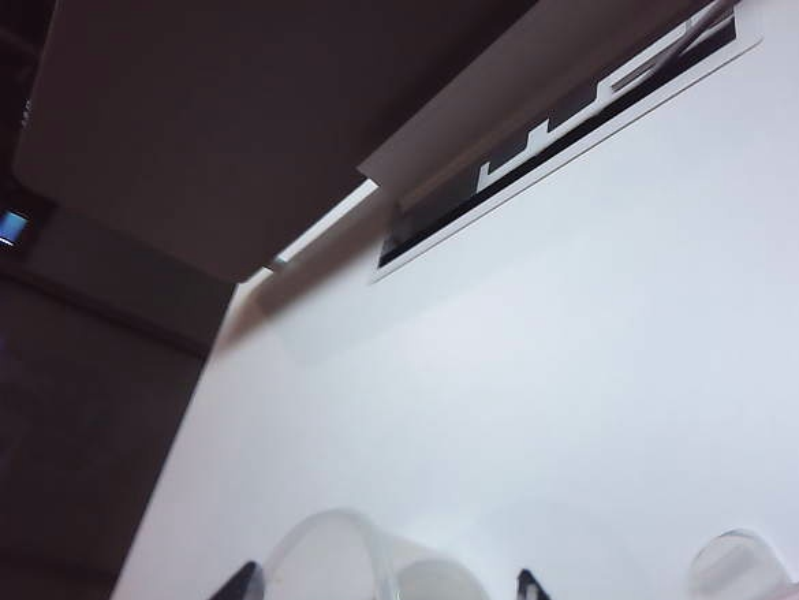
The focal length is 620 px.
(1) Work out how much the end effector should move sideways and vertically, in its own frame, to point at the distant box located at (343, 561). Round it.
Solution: Move the gripper 5cm left and 22cm down.
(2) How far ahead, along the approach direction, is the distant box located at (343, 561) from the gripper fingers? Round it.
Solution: About 17cm, forward only.
